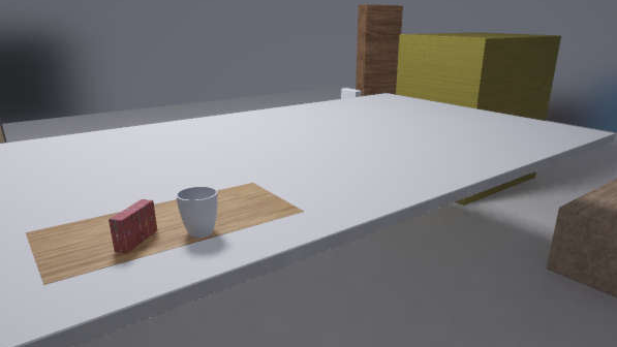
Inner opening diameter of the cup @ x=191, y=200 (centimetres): 6.3
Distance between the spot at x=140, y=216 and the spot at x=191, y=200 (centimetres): 9.1
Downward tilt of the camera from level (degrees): 19
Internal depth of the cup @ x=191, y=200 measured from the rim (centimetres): 7.0
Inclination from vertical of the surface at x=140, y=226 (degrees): 0
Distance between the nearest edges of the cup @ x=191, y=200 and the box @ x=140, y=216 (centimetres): 4.4
